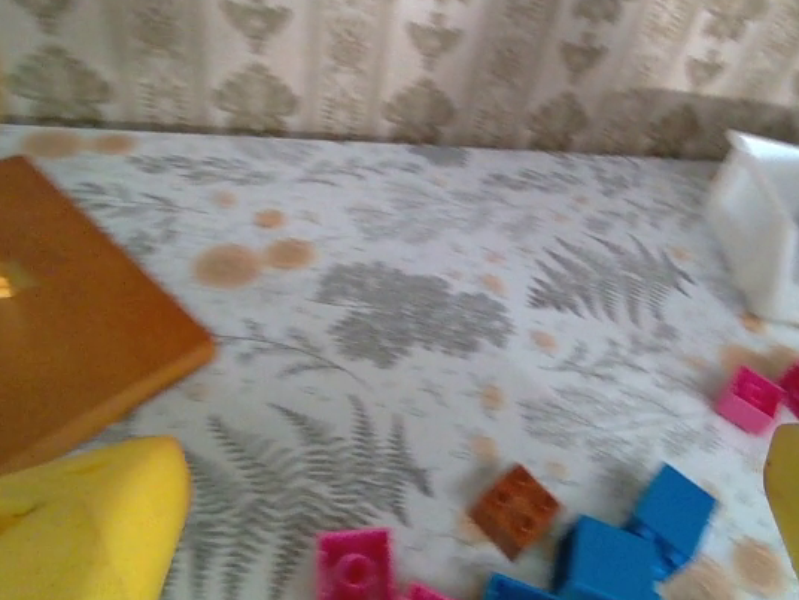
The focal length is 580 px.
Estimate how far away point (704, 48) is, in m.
0.562
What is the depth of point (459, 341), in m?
0.374
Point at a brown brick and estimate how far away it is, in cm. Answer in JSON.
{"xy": [515, 508], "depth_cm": 27.9}
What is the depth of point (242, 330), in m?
0.342
